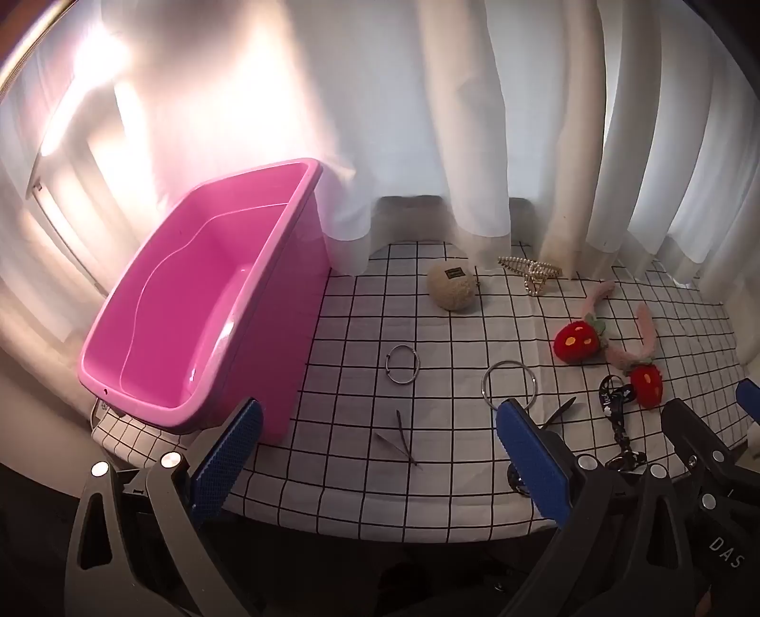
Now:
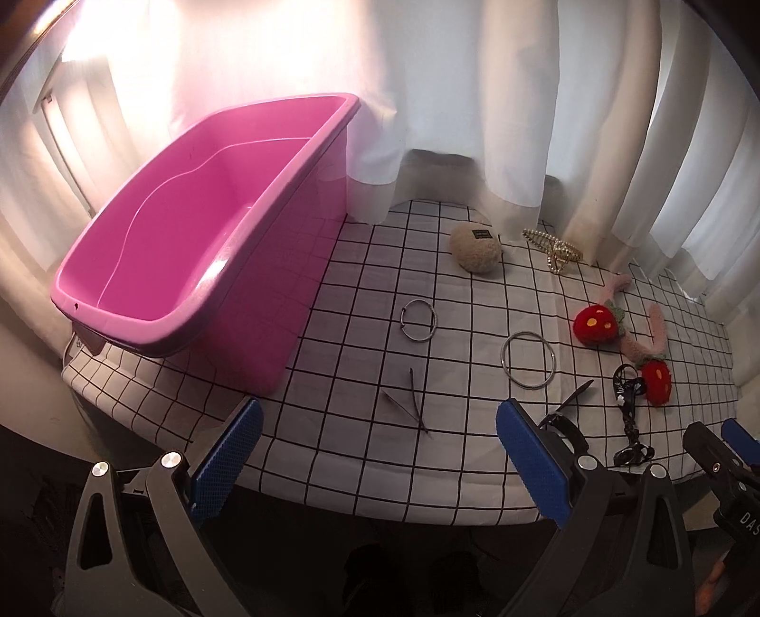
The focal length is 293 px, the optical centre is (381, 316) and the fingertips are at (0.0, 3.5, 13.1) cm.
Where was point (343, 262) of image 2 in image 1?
[331, 316]
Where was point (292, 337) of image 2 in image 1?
[293, 391]
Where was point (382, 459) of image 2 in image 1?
[379, 490]
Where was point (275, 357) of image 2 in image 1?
[280, 409]
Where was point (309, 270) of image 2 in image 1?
[302, 328]
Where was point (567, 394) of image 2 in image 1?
[550, 414]
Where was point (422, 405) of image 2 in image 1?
[411, 441]
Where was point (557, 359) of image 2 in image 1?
[539, 381]
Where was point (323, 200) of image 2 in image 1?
[306, 260]
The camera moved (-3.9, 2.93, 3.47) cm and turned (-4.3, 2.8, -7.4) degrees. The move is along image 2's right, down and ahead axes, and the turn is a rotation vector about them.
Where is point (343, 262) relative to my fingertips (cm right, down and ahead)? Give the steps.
Match in image 1: (331, 316)
Lens distortion: small
Corrected for the turn = (331, 316) rotated by (4.3, -2.8, 7.4) degrees = (318, 286)
Parallax in x = 318 - 343 = -25 px
Pixels from centre = 318 - 381 = -63 px
Depth = (focal length · move right - pixels from centre · move ahead) / parallax = (293 · (-3.9) - (-63) · 3.47) / (-25) = (-1142.7 - (-218.61)) / (-25) = -924.09 / (-25) = 37.0 cm
Right of the camera ≈ -4.9 cm
Down from the camera ≈ -6.9 cm
From the fingertips = (right, down, depth) - fingertips = (-4.9, -6.9, 37.0) - (0.0, 3.5, 13.1) = (-4.9, -10.4, 23.9) cm
If I closed now, would that point be between the fingertips? no
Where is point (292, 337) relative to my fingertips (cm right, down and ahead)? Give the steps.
Match in image 1: (293, 391)
Lens distortion: too large to triangulate
Estimated depth ≈ 29.4 cm
Right of the camera ≈ -9.2 cm
Down from the camera ≈ 2.2 cm
From the fingertips = (right, down, depth) - fingertips = (-9.2, 2.2, 29.4) - (0.0, 3.5, 13.1) = (-9.2, -1.3, 16.3) cm
If I closed now, would that point be between the fingertips? no
